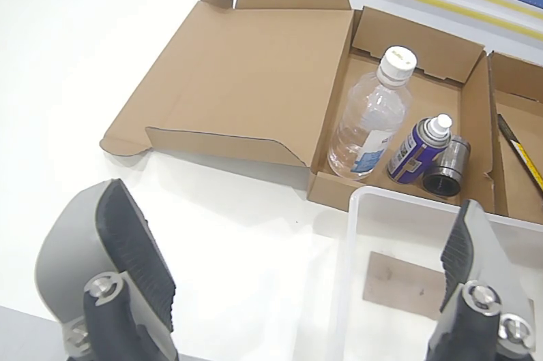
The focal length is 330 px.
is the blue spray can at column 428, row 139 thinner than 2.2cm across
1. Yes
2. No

2. No

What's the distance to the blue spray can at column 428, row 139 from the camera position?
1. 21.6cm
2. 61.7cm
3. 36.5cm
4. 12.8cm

3. 36.5cm

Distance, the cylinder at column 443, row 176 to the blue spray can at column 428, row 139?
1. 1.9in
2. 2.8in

2. 2.8in

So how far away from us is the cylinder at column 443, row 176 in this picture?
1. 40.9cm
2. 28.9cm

1. 40.9cm

